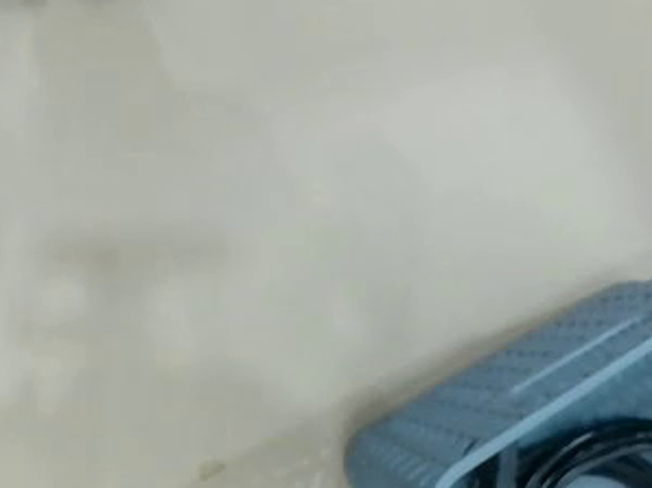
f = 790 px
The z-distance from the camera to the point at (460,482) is 389 mm.
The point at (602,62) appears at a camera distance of 417 mm.
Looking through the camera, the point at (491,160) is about 395 mm away.
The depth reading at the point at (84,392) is 337 mm.
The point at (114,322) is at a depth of 343 mm.
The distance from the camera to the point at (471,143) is 393 mm.
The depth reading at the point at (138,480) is 340 mm.
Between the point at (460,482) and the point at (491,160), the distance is 165 mm.
